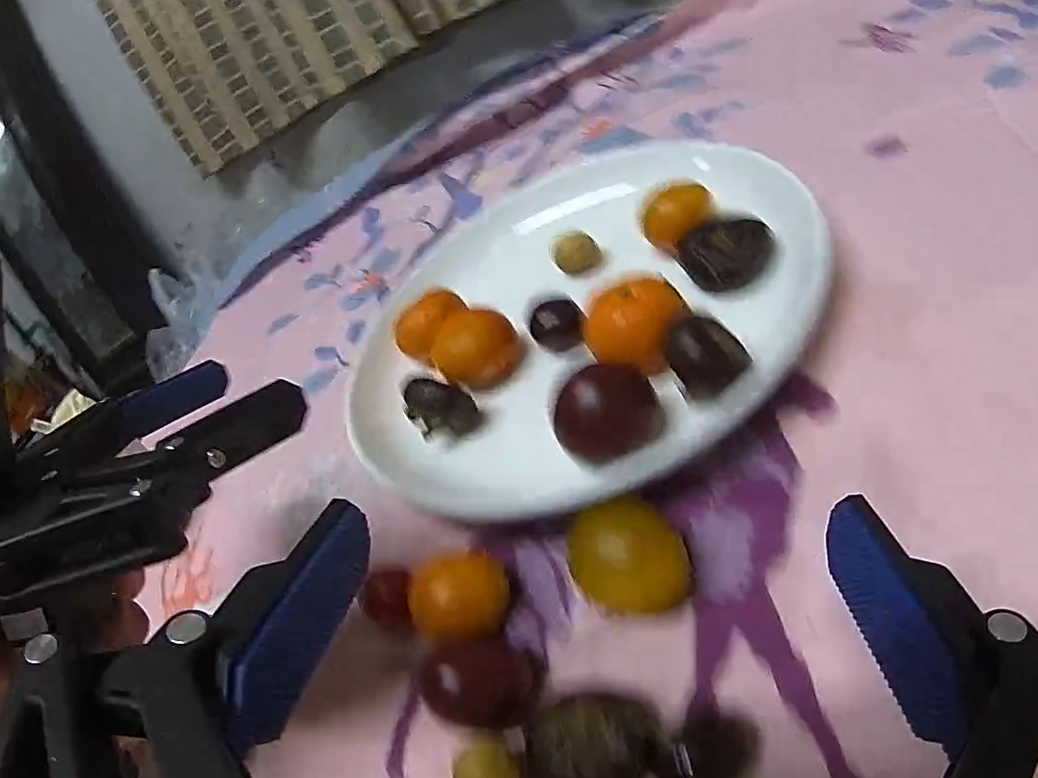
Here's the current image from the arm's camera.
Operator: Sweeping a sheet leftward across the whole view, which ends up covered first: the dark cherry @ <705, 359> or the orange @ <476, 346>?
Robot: The dark cherry.
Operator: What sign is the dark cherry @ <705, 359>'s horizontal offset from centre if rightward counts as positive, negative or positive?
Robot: Positive.
